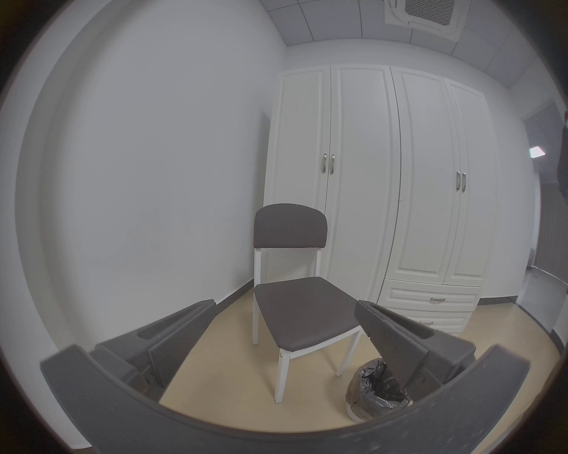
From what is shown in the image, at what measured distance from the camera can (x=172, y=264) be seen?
25.13 inches

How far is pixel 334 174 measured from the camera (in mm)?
803

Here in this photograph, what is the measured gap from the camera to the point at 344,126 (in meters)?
0.742

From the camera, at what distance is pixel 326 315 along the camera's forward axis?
472 millimetres

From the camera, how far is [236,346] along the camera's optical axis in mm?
716

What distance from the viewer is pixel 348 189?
2.578 ft

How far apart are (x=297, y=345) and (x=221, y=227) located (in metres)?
0.808

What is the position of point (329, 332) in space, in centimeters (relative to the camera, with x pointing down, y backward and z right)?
(31.8, -39.6, 13.7)

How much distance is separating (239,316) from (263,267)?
407 mm

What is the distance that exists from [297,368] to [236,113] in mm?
1585

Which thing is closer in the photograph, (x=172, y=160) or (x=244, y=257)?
(x=172, y=160)

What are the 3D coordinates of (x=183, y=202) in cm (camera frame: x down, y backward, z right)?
(-12.5, -66.6, -49.3)

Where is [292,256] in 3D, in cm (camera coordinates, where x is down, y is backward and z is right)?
(18.1, -94.9, 5.4)

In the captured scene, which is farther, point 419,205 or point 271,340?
point 271,340

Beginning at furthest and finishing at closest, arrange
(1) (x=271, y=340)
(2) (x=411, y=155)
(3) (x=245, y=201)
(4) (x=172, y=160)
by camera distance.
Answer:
(3) (x=245, y=201)
(1) (x=271, y=340)
(2) (x=411, y=155)
(4) (x=172, y=160)

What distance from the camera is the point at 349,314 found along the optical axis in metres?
0.480

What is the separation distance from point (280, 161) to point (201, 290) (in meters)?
0.940

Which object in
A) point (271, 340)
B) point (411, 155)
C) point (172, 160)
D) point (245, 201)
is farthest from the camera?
point (245, 201)

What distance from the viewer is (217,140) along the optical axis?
79.6 cm

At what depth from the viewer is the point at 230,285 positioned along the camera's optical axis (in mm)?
1091

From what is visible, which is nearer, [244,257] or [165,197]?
[165,197]

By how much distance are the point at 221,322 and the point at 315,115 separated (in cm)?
146.3

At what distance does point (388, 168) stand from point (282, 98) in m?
0.811
